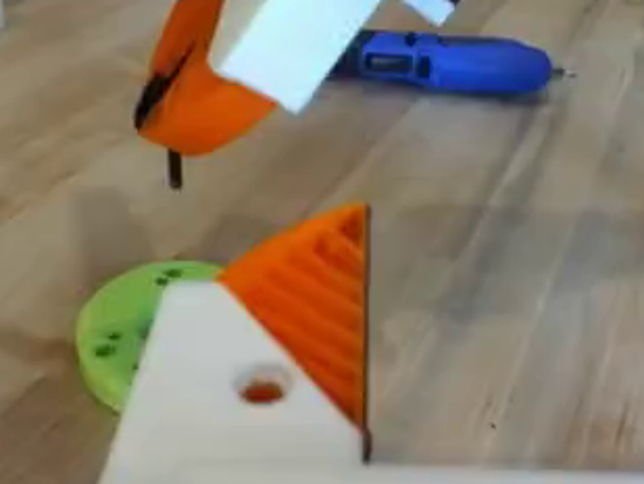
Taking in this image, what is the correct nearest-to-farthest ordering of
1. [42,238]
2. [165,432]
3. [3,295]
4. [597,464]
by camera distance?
[165,432] < [597,464] < [3,295] < [42,238]

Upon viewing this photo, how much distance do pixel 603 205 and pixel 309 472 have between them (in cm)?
46.0

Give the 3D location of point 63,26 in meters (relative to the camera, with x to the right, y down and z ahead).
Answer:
(-0.208, -0.174, 0.615)

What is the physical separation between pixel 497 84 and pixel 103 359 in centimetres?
38.5

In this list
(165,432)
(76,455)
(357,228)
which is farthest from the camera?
(76,455)

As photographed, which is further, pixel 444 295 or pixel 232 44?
pixel 444 295

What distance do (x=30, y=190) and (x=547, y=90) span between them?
0.42 meters

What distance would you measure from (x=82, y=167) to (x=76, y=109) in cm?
7.0

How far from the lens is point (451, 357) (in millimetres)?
387

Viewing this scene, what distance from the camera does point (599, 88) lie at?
0.65 meters

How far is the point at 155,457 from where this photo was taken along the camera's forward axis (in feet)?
0.34

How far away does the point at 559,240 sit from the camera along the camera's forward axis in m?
0.47

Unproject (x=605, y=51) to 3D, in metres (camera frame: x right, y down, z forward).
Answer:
(0.274, -0.184, 0.712)

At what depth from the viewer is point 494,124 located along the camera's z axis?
0.58 metres

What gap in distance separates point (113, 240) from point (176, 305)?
30.7 centimetres

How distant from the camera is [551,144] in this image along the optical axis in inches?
22.15

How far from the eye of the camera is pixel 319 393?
0.11 m

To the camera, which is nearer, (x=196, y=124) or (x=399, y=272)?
(x=196, y=124)

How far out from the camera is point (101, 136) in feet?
1.64

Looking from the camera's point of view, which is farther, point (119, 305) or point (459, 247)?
point (459, 247)

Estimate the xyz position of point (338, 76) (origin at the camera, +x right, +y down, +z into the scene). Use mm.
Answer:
(14, -133, 604)

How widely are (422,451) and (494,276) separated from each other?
5.28 inches

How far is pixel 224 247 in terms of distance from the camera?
0.43 m
